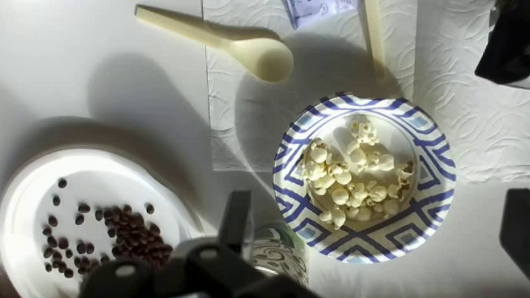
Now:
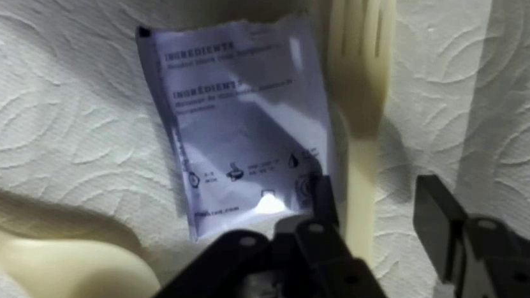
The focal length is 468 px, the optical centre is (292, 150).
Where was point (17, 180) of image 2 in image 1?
[227, 19]
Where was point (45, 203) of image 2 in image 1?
[240, 27]
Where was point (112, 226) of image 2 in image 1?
[268, 32]
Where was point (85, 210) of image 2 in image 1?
[255, 27]
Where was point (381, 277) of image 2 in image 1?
[386, 33]
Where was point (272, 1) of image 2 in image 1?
out of view
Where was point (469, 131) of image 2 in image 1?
out of view
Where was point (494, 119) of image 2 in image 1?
out of view
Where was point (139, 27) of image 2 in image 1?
out of view
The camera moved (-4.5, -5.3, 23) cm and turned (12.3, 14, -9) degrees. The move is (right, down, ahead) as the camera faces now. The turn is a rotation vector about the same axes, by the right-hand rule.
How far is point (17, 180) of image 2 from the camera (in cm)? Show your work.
Match in image 1: (227, 19)
Lens distortion: small
Corrected for the turn = (227, 19) rotated by (-12.3, -14, 9) degrees = (124, 100)
Parallax in x = 124 - 17 = 107 px
Pixels from centre = 124 - 292 = -168 px
Depth = (focal length * move right - pixels from centre * move ahead) / parallax = (468 * (-4.5) - (-168) * 23) / 107 = (-2106 - (-3864)) / 107 = 1758 / 107 = 16.4 cm
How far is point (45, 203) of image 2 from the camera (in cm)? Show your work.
Match in image 1: (240, 27)
Lens distortion: small
Corrected for the turn = (240, 27) rotated by (-12.3, -14, 9) degrees = (136, 111)
Parallax in y = 111 - 203 = -92 px
Pixels from centre = 111 - 150 = -39 px
Depth = (focal length * move down - pixels from centre * move ahead) / parallax = (468 * (-5.3) - (-39) * 23) / (-92) = (-2480.4 - (-897)) / (-92) = -1583.4 / (-92) = 17.2 cm
